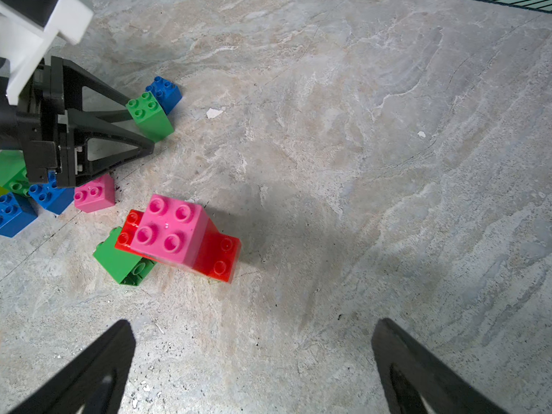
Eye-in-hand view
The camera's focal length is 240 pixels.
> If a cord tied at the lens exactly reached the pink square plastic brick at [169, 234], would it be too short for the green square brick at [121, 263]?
yes
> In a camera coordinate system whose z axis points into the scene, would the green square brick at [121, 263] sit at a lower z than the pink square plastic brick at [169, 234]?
no
